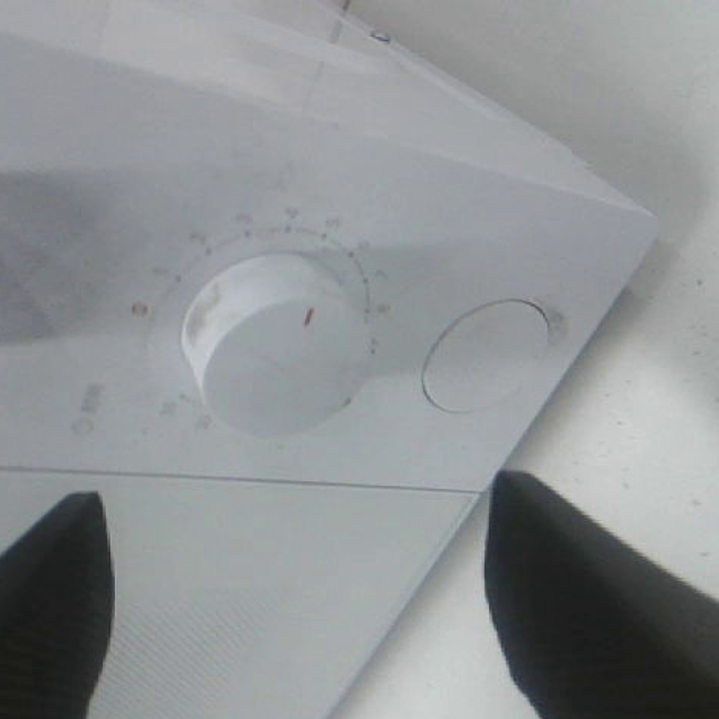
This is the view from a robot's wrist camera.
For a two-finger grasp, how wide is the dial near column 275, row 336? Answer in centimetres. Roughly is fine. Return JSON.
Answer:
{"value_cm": 4}
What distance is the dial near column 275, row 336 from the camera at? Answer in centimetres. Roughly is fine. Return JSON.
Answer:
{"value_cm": 15}
